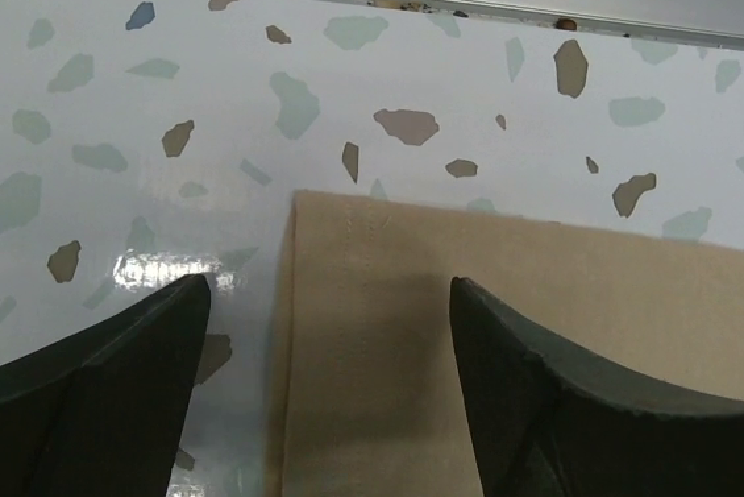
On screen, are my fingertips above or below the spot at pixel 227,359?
above
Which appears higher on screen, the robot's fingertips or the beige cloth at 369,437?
the robot's fingertips
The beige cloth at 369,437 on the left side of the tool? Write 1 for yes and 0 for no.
0
